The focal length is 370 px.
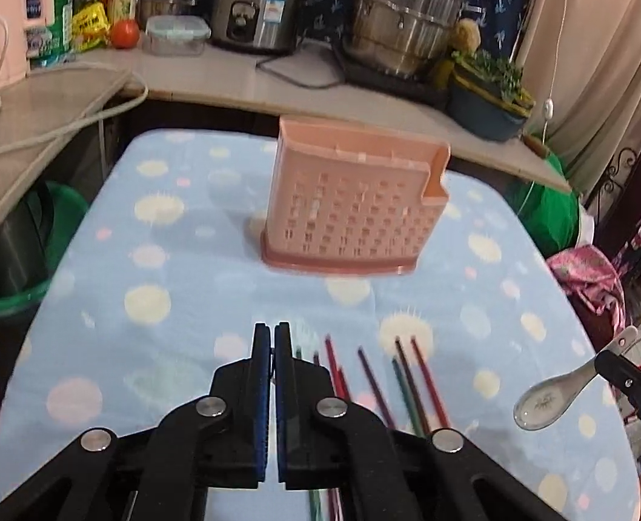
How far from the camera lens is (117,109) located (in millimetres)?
436

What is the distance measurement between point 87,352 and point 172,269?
12.5 centimetres

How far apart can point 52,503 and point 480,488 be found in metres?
0.082

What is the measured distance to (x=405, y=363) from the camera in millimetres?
348

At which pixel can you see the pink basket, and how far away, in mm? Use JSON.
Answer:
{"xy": [354, 213], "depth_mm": 356}

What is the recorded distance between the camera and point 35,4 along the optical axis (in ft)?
1.304

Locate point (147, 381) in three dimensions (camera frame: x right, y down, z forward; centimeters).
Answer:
(-13.8, 10.1, 26.9)

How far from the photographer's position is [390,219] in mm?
371

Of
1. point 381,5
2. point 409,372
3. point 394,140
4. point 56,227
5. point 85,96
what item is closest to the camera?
point 409,372

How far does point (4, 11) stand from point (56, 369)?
0.581 m

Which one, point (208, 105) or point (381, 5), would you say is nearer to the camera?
point (208, 105)

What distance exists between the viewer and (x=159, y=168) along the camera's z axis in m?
0.474

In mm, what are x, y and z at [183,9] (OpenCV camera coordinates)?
(-370, -715, 830)

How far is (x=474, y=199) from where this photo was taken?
0.633 metres

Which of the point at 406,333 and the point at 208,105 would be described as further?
the point at 208,105

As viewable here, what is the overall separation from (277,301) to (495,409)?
0.254 metres

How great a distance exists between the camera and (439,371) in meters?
0.351

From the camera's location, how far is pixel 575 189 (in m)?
1.168
